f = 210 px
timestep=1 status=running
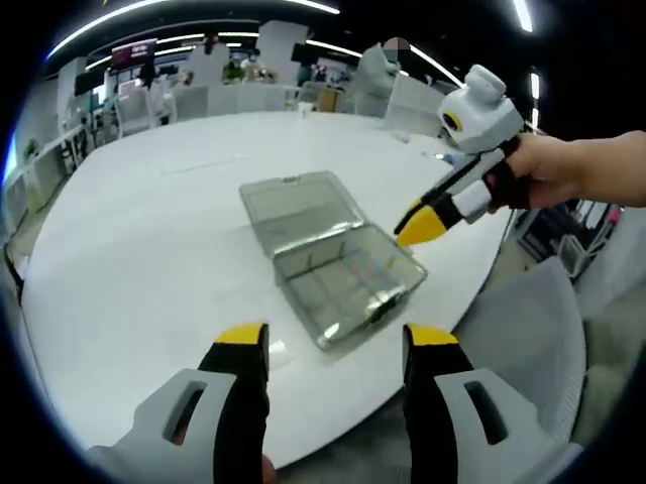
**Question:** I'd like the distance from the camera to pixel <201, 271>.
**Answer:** 24.5 centimetres

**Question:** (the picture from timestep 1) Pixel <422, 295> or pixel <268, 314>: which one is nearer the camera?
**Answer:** pixel <268, 314>

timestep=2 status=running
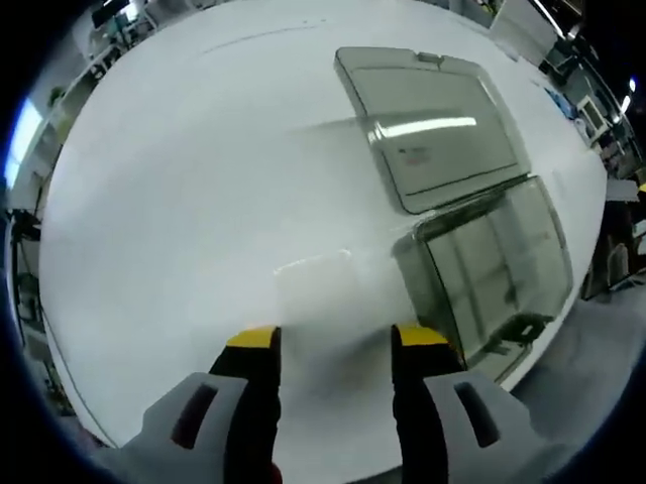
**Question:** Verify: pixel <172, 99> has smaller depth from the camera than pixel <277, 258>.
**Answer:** no

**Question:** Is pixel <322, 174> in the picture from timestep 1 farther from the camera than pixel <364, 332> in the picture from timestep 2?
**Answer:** yes

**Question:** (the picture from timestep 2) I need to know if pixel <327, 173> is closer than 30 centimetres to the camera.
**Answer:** yes

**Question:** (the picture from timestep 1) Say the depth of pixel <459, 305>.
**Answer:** 28.6 centimetres

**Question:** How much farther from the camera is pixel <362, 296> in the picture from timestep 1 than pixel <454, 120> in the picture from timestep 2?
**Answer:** 14.5 centimetres

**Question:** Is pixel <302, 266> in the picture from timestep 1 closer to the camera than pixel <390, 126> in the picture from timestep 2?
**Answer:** no

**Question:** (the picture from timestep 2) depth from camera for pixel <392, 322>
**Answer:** 13.2 centimetres

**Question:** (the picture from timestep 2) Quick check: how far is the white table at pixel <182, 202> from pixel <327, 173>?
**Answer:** 12.1 centimetres

